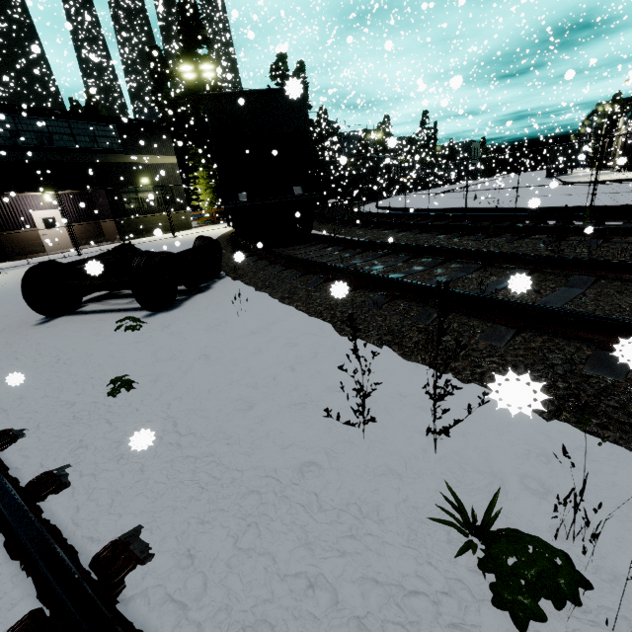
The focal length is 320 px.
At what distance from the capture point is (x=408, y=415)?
227cm

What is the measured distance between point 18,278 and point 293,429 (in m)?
13.4

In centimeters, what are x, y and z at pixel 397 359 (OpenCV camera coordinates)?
(77, 42, 300)

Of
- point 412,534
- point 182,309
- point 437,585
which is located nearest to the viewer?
point 437,585

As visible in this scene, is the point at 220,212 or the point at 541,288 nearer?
the point at 541,288

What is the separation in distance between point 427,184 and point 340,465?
6399 cm

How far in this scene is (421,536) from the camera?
148 cm

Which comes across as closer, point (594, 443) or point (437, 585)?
point (437, 585)

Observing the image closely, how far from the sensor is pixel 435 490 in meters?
1.70

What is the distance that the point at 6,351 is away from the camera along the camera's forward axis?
421cm

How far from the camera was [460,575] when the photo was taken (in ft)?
4.27

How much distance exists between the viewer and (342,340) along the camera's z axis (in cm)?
354

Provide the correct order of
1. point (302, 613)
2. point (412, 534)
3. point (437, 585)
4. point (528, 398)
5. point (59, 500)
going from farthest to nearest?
point (59, 500)
point (412, 534)
point (437, 585)
point (302, 613)
point (528, 398)

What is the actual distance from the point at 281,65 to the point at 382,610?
144ft

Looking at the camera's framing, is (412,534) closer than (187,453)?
Yes

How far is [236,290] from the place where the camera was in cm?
607

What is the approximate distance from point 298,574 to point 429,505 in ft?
2.38

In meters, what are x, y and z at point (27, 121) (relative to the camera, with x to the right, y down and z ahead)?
(-15.95, -10.72, 17.45)

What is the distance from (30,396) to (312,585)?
10.1ft

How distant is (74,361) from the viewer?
3.80 meters

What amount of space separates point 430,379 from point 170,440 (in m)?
2.05

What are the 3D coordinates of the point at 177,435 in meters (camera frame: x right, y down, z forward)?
(-1.00, 0.86, 2.27)

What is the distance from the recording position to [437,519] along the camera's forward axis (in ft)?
4.76
